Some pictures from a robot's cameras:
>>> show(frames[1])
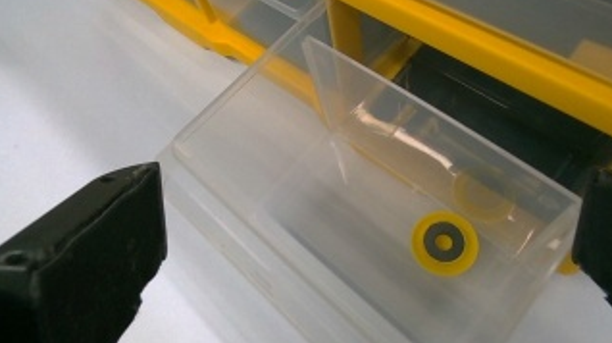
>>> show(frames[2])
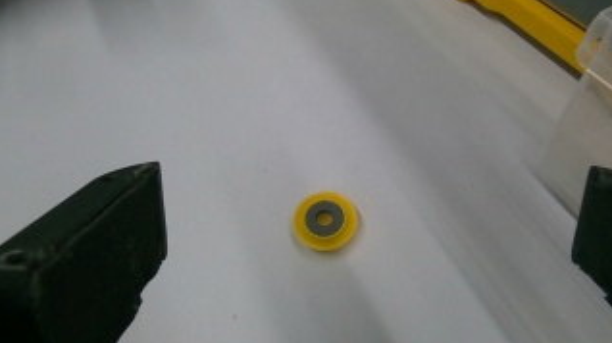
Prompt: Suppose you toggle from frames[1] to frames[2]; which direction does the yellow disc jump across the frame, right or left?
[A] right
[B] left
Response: B

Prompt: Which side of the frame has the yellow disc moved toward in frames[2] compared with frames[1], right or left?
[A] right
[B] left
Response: B

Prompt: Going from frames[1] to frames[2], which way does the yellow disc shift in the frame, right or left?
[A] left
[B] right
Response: A

